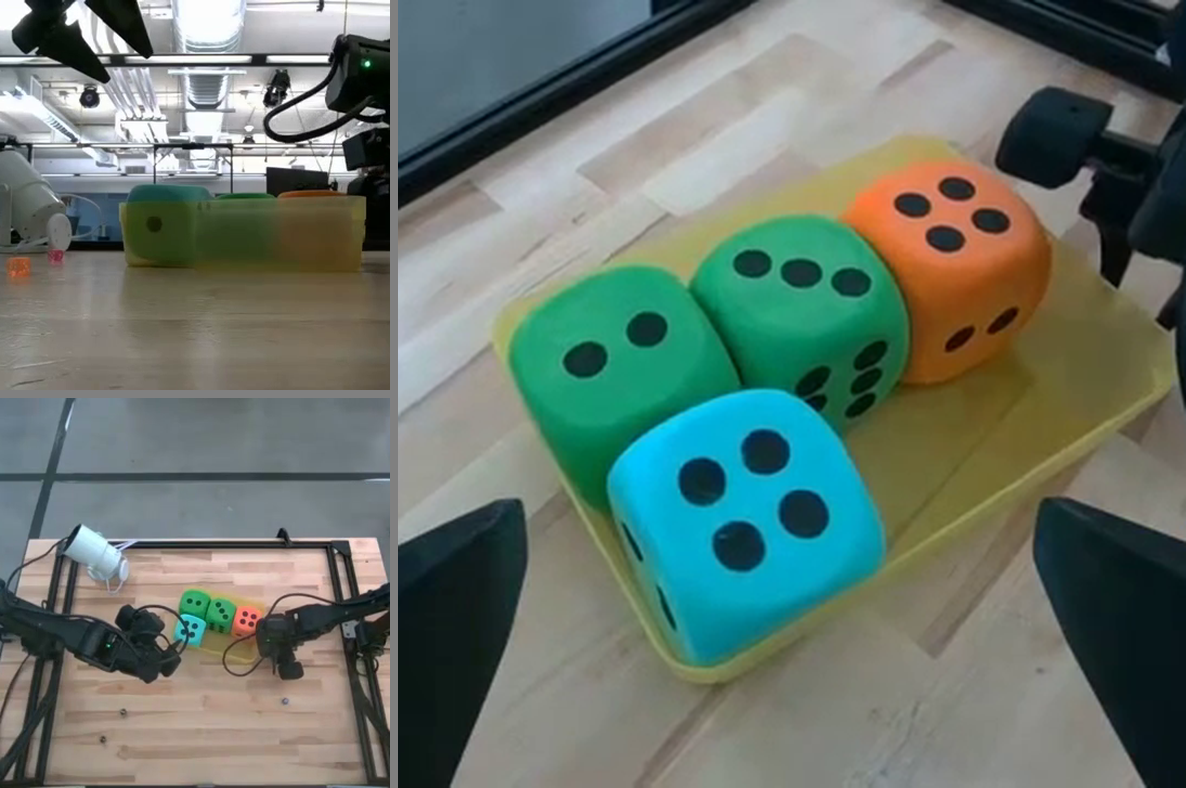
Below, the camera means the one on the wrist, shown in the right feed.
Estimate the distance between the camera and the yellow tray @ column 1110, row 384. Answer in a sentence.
The yellow tray @ column 1110, row 384 is at a depth of 36.7 centimeters.

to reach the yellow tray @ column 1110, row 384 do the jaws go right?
yes

